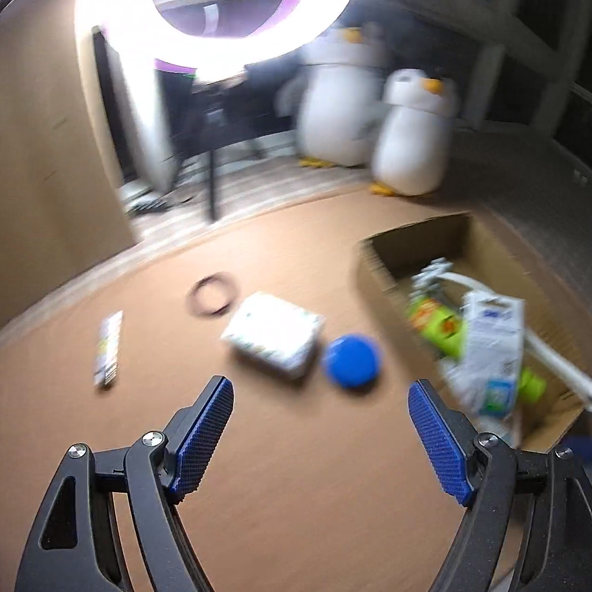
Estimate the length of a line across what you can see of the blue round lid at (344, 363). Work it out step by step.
Physical size ≈ 5.4 cm
Endpoints: (321, 363), (381, 363)
Size in the image = 381 − 321 = 60 px
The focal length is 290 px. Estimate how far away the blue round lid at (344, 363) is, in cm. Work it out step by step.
Depth = focal length × physical size / size in the image = 290 × 5.4 / 60 = 26.1 cm
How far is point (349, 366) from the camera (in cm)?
25.0
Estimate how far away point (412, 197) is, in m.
0.425
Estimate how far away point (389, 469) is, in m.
0.212
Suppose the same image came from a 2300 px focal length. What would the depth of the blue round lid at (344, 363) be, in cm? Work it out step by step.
Depth = focal length × physical size / size in the image = 2300 × 5.4 / 60 = 207.0 cm
